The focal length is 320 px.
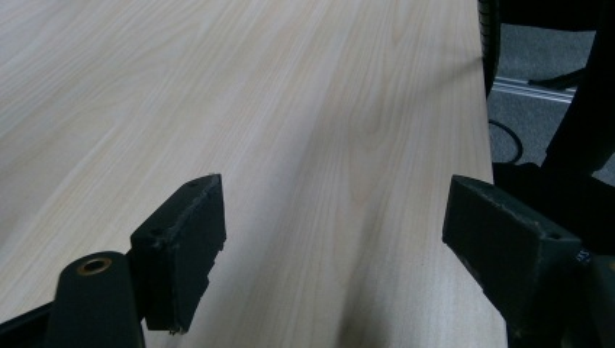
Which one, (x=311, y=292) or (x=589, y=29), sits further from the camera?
(x=589, y=29)

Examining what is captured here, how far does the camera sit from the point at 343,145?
188 millimetres

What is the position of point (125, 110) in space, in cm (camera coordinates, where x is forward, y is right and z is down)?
(20.7, -12.1, -4.2)

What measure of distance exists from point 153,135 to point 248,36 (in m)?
0.120

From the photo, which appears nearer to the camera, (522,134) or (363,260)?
(363,260)

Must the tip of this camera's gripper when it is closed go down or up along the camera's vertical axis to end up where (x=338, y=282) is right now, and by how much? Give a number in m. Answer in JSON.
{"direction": "down", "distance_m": 0.041}

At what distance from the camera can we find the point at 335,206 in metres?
0.164

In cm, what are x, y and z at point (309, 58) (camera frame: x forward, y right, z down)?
(24.0, 0.2, -8.8)

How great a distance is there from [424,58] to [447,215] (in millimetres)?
179

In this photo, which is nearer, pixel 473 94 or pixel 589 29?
pixel 473 94

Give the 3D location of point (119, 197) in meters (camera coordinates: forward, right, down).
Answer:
(0.168, -0.101, 0.013)

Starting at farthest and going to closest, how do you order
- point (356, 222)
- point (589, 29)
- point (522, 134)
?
point (589, 29) → point (522, 134) → point (356, 222)

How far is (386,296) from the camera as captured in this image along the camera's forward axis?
5.40 inches

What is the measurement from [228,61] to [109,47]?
4.00 inches

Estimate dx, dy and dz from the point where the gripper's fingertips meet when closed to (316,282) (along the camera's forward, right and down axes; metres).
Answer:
(0.028, -0.005, 0.041)

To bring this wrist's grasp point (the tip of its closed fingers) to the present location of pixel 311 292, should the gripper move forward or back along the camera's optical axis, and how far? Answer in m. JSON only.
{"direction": "forward", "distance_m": 0.025}

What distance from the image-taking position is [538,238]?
6.6cm

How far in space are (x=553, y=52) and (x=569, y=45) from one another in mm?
103

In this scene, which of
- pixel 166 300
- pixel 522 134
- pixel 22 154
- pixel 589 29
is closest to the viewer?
pixel 166 300

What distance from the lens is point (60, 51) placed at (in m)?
0.248

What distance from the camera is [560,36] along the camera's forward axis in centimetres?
139.6

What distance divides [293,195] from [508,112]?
123.2 cm

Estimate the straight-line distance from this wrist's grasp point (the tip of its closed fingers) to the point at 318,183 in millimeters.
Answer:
59

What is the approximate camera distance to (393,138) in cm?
19.2

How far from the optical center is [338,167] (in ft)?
0.588

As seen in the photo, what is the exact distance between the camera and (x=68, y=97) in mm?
215
